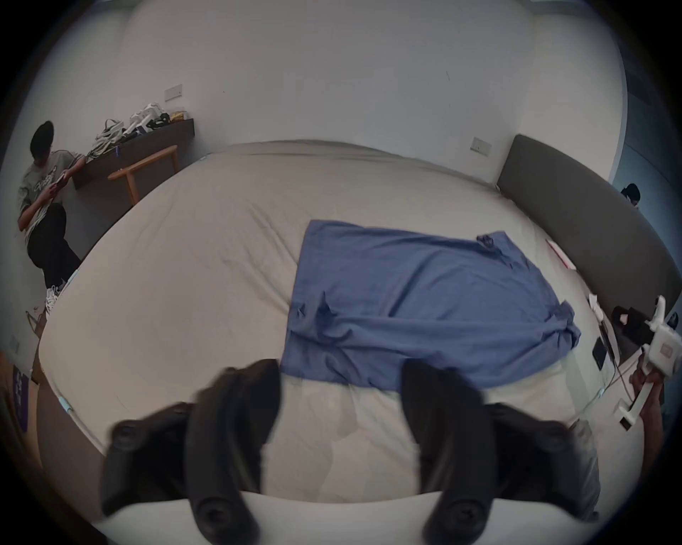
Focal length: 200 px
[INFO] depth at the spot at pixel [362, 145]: 108.6 cm.
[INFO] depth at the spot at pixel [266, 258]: 33.6 cm.
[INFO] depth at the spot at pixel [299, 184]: 57.6 cm.
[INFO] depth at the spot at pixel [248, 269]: 31.4 cm.
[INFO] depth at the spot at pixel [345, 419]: 18.3 cm.
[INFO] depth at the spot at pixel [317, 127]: 100.2 cm.
